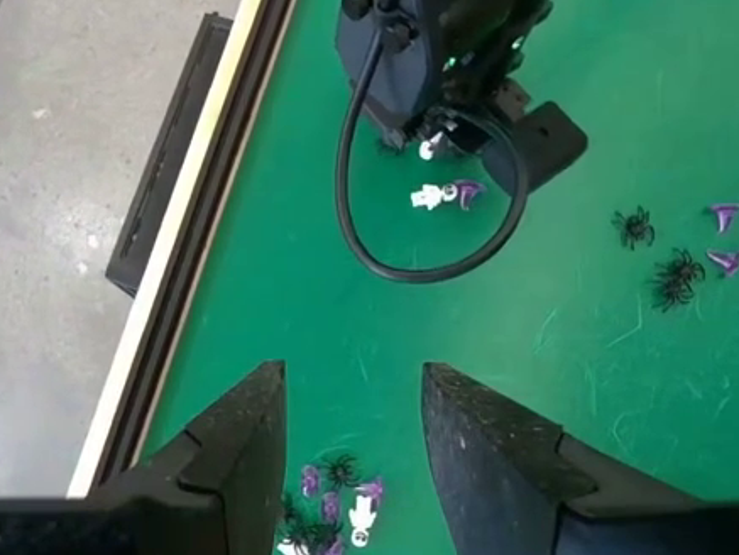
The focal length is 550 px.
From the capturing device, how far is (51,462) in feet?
4.007

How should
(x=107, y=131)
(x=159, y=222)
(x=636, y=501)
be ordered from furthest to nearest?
(x=107, y=131) > (x=159, y=222) > (x=636, y=501)

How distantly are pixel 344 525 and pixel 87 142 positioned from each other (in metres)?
1.281

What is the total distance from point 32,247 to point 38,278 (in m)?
0.081

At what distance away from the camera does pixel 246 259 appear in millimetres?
443

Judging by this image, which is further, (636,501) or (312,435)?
(312,435)

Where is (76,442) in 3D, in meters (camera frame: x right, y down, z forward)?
(-0.701, 0.395, 1.227)

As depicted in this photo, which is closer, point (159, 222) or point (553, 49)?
point (553, 49)

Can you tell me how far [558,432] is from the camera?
0.077 m

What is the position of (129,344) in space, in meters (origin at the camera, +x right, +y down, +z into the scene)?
(-0.196, 0.054, 0.425)

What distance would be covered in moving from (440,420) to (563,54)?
453 millimetres

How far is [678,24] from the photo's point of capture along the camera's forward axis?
476 millimetres

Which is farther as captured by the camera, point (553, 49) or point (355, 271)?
point (553, 49)

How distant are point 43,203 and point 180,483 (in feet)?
4.952

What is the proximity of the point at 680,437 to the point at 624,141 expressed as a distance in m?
0.230

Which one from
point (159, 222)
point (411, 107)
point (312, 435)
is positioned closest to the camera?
point (411, 107)

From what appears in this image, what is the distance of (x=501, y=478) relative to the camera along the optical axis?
74 millimetres

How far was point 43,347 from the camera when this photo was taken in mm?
1259

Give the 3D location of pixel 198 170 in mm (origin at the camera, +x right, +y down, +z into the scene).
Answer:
(-143, -90, 444)

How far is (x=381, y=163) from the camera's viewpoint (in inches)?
17.93

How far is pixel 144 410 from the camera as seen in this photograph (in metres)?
0.418

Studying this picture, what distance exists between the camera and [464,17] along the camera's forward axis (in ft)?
0.850

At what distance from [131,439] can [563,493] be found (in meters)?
0.422
